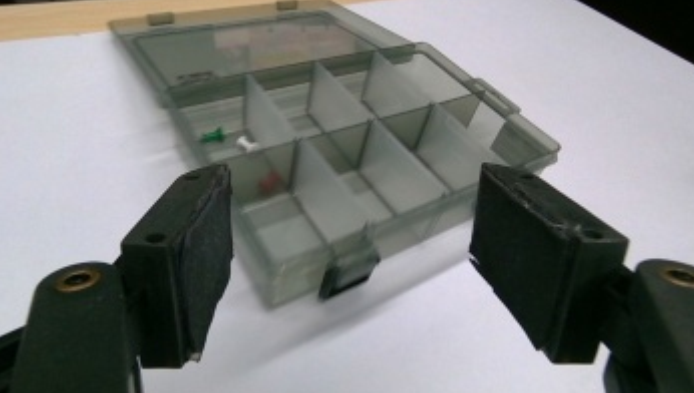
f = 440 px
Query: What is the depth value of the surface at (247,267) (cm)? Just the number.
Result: 20.8
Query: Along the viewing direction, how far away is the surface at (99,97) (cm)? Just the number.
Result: 27.7
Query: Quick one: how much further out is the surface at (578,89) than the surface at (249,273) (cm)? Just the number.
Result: 21.0
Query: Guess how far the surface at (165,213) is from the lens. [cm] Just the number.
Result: 8.1
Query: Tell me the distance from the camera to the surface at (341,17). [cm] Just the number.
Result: 39.8
